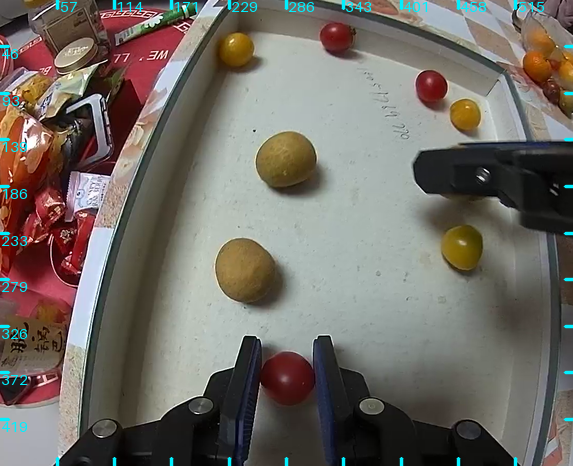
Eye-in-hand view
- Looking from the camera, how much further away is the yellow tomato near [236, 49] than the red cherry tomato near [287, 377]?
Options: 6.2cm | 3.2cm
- 6.2cm
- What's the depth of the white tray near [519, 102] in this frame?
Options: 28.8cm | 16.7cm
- 16.7cm
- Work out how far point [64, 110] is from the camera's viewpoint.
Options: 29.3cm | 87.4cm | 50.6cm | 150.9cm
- 29.3cm
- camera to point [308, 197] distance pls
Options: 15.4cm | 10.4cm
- 15.4cm
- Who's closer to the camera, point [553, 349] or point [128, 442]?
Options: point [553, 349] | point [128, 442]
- point [128, 442]
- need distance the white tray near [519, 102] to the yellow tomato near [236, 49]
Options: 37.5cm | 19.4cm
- 19.4cm
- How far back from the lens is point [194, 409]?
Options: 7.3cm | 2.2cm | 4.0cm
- 7.3cm
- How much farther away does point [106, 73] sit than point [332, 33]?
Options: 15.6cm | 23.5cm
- 23.5cm
